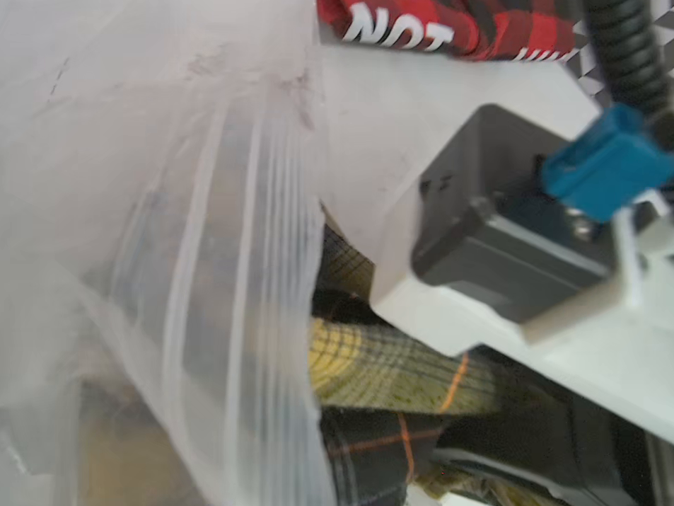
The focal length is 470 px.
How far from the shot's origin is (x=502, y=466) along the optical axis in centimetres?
16.4

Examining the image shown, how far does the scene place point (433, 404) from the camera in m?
0.152

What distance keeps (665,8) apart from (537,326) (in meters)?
0.538

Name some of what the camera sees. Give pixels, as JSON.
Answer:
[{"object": "zip strip", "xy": [262, 277]}]

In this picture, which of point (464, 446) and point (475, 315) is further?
point (464, 446)

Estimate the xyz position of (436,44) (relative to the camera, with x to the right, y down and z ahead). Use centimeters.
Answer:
(7.8, -15.8, 38.9)

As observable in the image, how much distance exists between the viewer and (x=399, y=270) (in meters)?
0.121

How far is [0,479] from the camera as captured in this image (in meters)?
0.201

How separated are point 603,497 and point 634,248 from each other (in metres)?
0.072

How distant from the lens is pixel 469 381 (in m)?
0.155

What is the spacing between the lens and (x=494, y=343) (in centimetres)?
12.1

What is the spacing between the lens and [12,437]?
0.204 m

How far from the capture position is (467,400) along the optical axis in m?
0.157

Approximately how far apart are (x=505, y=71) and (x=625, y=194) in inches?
16.04

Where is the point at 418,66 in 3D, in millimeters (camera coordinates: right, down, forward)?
(67, -149, 409)

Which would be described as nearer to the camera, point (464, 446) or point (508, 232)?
point (508, 232)
